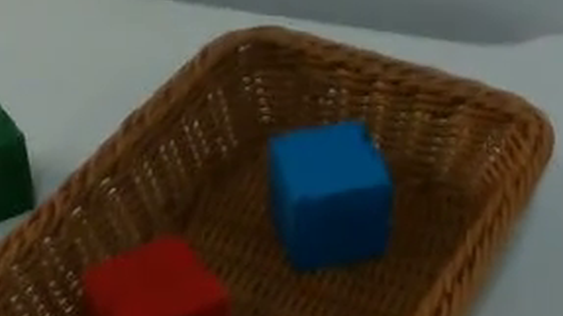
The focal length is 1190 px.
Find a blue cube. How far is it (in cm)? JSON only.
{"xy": [328, 171], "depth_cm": 56.9}
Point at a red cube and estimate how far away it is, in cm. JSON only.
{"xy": [159, 309], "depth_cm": 50.6}
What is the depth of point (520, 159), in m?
0.57
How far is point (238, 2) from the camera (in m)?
0.83
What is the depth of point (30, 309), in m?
0.54
